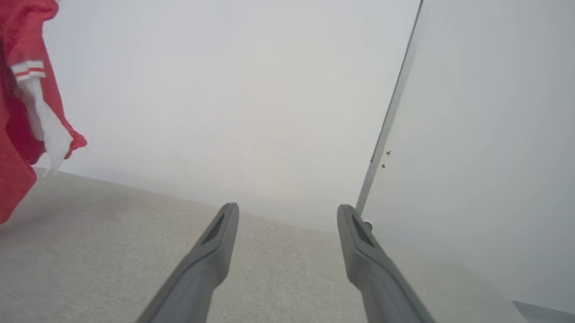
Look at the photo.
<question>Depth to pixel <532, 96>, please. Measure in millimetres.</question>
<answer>552 millimetres</answer>
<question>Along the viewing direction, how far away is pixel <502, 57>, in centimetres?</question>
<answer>53.5 centimetres</answer>
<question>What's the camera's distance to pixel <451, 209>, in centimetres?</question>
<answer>69.9 centimetres</answer>
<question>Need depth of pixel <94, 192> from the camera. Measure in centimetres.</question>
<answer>46.7 centimetres</answer>
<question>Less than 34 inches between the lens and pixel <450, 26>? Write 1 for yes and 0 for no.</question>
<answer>1</answer>
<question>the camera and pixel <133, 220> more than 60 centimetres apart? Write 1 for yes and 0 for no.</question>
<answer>0</answer>
